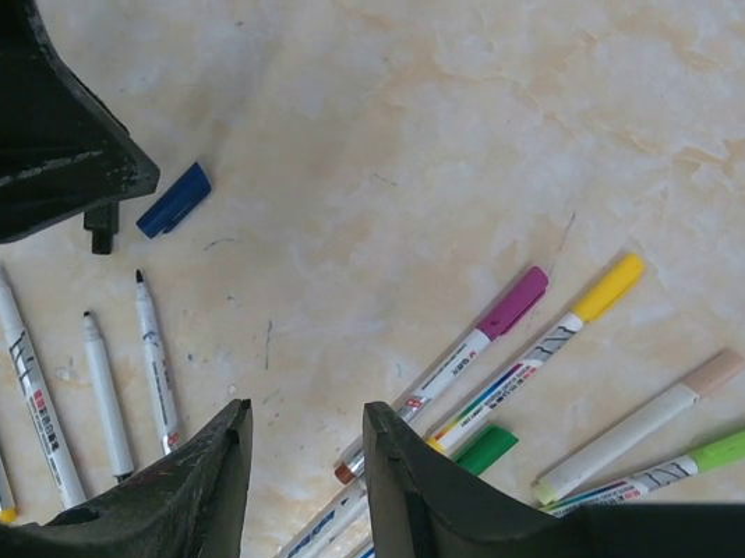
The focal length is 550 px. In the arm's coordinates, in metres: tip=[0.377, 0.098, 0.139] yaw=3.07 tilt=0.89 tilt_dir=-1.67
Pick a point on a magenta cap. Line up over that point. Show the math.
Magenta cap: pixel (501, 318)
Spot straight below the gripper: (303, 381)
Gap right in the image ≈ 0.095 m
Gap up in the image ≈ 0.032 m
Image right, in the arm's axes = (cos(yaw), sin(yaw)) = (cos(3.07), sin(3.07)) = (-0.997, 0.072)
Image up, in the arm's axes = (-sin(yaw), cos(yaw)) = (-0.072, -0.997)
Move = gap right * image right + gap up * image up = 0.095 * (-0.997, 0.072) + 0.032 * (-0.072, -0.997) = (-0.097, -0.025) m
Goal = tip + move = (0.377, 0.098) + (-0.097, -0.025) = (0.280, 0.073) m
Length of the move = sqrt((-0.097)^2 + (-0.025)^2) = 0.100 m
Lined up before the move (within 0.02 m)? 0.100 >= 0.02, so no
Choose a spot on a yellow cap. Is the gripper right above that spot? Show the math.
Yellow cap: pixel (628, 269)
Spot straight below the gripper: (303, 381)
Gap right in the image ≈ 0.158 m
Gap up in the image ≈ 0.056 m
Image right, in the arm's axes = (cos(yaw), sin(yaw)) = (cos(3.07), sin(3.07)) = (-0.997, 0.072)
Image up, in the arm's axes = (-sin(yaw), cos(yaw)) = (-0.072, -0.997)
Move = gap right * image right + gap up * image up = 0.158 * (-0.997, 0.072) + 0.056 * (-0.072, -0.997) = (-0.162, -0.044) m
Goal = tip + move = (0.377, 0.098) + (-0.162, -0.044) = (0.215, 0.054) m
Length of the move = sqrt((-0.162)^2 + (-0.044)^2) = 0.168 m
Lined up (within 0.02 m)? 0.168 >= 0.02, so no
